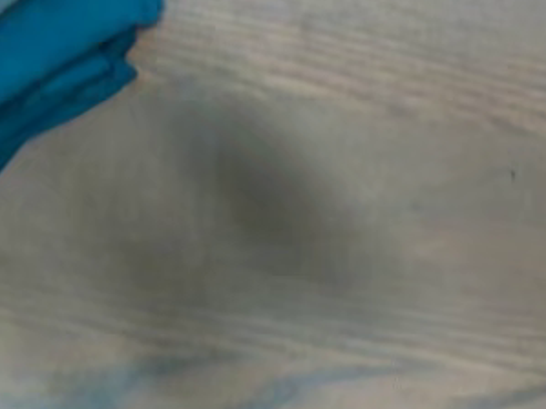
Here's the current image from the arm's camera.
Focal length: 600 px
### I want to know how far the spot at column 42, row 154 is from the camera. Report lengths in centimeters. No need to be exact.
around 38 cm

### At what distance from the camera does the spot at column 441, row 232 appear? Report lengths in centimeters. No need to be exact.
around 40 cm

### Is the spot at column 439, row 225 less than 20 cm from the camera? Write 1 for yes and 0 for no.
0

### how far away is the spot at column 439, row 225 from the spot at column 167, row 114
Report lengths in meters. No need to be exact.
around 0.20 m

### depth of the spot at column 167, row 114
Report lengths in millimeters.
around 408 mm

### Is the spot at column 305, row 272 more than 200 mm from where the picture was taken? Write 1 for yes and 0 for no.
1

